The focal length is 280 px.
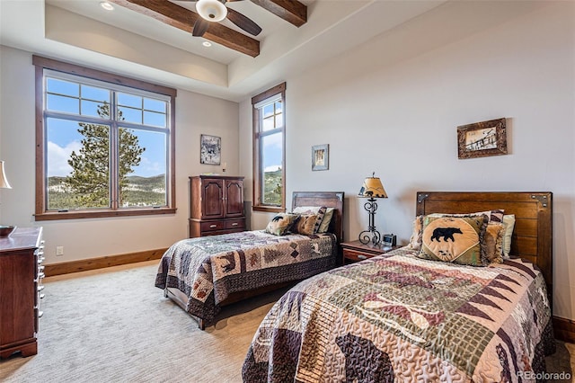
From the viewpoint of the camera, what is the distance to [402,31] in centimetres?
321

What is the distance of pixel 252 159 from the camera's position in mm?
5645

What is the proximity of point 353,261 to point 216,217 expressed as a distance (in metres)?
2.83

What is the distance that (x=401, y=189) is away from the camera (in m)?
3.26

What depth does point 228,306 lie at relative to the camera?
3002 millimetres

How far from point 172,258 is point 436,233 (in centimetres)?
264

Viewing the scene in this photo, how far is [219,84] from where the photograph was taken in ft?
16.7

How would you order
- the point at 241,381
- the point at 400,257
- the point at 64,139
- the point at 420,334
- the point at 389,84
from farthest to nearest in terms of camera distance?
the point at 64,139
the point at 389,84
the point at 400,257
the point at 241,381
the point at 420,334

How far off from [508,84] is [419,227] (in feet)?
5.02

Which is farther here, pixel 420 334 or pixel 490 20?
pixel 490 20

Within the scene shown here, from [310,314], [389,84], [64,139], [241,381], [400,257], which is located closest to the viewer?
[310,314]

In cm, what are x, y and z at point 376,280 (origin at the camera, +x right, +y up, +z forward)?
(54, -54, 166)

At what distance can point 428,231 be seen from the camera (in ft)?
7.53

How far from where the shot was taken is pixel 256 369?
5.36 feet

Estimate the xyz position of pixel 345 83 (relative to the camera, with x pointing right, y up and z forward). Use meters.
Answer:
(0.81, 1.52, 3.88)

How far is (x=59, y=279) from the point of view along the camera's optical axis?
3.86m

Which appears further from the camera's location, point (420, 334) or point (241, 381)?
point (241, 381)

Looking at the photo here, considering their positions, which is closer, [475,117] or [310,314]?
[310,314]

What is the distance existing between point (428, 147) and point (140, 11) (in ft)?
12.2

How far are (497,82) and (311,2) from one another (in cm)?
232

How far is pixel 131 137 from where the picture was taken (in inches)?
190

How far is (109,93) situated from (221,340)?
4386 millimetres

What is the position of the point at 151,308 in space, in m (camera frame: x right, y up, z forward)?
(-1.44, -1.24, 2.92)
